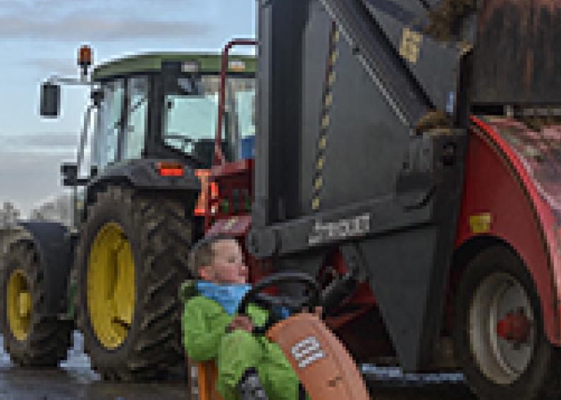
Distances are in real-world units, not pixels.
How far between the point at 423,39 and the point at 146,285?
325cm

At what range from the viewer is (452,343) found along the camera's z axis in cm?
817

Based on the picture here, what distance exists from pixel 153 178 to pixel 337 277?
225 centimetres

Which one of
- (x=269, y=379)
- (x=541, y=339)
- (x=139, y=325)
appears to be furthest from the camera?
(x=139, y=325)

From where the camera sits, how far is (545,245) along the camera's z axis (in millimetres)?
7146

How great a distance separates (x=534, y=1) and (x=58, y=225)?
19.3ft

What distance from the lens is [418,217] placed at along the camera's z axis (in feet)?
26.1

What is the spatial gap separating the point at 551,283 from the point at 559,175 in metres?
0.68

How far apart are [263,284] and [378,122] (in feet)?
12.2

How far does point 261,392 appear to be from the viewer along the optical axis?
4.82 m

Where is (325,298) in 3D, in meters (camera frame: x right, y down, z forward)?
(0.22, 0.49, 6.55)

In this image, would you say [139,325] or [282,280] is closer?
[282,280]

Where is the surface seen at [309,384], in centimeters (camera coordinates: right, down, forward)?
(10, 65, 465)

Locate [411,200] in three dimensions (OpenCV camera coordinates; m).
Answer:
(0.79, 0.00, 8.01)

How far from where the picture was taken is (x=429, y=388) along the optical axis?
966cm

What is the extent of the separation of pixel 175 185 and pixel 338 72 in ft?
6.77

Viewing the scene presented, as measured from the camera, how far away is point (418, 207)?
26.1 ft

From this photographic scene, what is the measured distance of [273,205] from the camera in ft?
31.6

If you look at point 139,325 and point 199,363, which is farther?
point 139,325

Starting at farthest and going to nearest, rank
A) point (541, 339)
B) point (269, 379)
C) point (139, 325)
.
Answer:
point (139, 325), point (541, 339), point (269, 379)

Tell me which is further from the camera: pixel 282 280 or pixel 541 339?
pixel 541 339

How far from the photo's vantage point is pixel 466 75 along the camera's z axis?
7862mm

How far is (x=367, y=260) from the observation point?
8.50 m
